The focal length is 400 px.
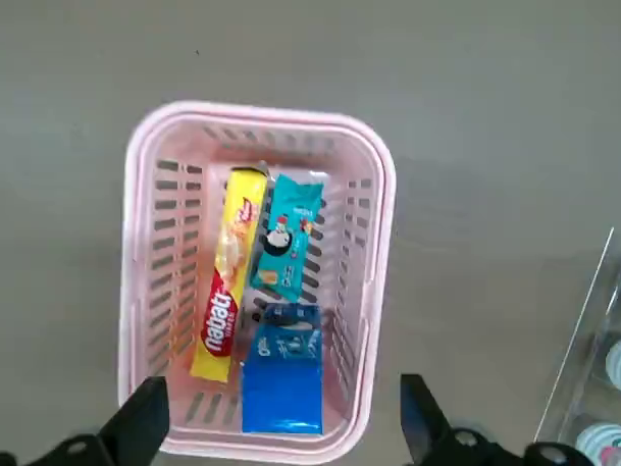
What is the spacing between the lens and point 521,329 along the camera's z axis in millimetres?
460

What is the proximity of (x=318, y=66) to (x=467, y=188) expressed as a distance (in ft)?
0.694

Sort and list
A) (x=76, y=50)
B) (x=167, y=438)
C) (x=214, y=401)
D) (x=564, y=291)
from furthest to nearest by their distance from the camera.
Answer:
(x=564, y=291), (x=76, y=50), (x=214, y=401), (x=167, y=438)

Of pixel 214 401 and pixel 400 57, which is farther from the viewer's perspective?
pixel 400 57

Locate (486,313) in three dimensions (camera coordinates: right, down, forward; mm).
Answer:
(206, 94, 457)

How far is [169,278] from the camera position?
0.360 m

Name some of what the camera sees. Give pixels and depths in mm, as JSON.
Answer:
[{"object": "basket", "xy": [146, 227], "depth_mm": 305}]

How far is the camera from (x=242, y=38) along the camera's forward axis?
1.390ft

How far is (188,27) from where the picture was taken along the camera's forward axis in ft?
1.384

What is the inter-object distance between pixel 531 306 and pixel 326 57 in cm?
36.6

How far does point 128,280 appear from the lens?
0.972ft

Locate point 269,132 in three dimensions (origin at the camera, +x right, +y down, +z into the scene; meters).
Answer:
(-0.031, -0.077, 0.302)

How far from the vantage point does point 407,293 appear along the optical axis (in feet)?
1.490

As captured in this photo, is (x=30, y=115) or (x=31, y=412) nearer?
(x=30, y=115)

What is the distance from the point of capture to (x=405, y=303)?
0.455 meters

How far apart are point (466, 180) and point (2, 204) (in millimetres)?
521

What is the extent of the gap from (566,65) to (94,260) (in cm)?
56.7

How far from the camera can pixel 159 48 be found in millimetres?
424
